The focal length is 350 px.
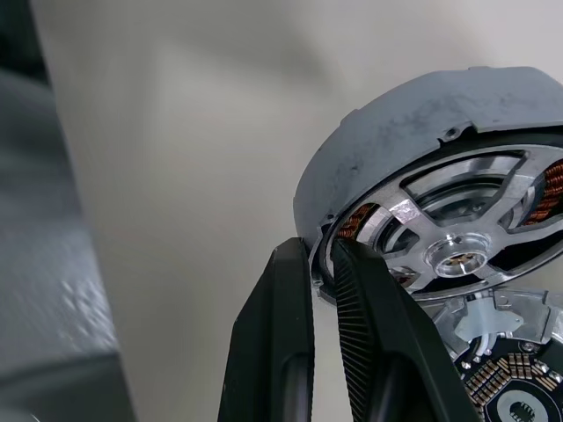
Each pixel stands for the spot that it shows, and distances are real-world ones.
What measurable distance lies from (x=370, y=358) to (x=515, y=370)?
0.370ft

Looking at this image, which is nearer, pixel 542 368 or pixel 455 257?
pixel 455 257

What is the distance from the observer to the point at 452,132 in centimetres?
6.7

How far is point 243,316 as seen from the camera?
0.222 ft

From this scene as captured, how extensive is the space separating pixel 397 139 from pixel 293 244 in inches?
1.31

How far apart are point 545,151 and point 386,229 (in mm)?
39

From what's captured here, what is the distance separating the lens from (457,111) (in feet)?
0.22

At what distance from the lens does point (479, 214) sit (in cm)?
9.0

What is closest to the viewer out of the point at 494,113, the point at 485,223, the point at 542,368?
the point at 494,113

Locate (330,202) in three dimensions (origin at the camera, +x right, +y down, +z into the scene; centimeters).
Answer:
(1.2, -0.2, 8.2)

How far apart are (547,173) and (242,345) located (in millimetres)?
86

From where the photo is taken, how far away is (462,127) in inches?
2.60

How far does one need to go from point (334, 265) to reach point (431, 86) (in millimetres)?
46

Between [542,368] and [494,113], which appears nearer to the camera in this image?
[494,113]

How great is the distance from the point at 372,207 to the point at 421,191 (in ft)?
0.04

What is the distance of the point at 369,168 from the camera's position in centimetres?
7.4

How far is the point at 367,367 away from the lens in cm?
6.2

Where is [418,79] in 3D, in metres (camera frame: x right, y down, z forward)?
(0.031, -0.029, 0.077)

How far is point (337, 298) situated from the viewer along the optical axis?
84 mm

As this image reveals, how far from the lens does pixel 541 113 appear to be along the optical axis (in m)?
0.07

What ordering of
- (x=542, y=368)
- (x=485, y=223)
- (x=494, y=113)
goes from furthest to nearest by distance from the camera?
(x=542, y=368) > (x=485, y=223) > (x=494, y=113)

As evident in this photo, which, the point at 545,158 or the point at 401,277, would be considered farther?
the point at 401,277

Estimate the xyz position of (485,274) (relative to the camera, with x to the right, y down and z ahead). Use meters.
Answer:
(0.068, 0.021, 0.115)
